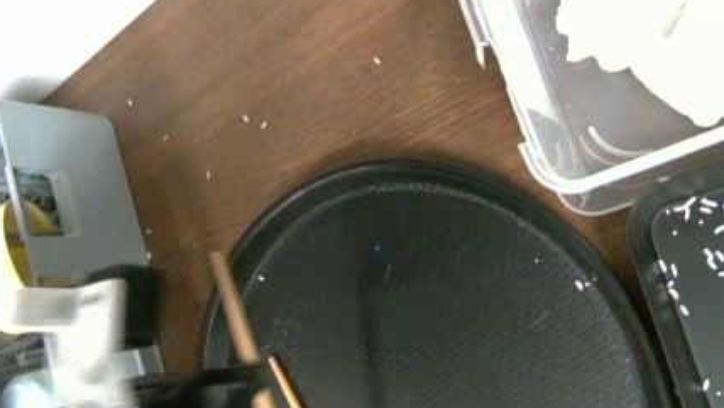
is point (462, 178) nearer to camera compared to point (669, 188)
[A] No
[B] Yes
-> A
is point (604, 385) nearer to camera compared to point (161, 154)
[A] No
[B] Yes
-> B
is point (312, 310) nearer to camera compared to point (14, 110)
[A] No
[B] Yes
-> B
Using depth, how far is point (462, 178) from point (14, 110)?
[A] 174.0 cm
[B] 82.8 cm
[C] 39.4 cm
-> C
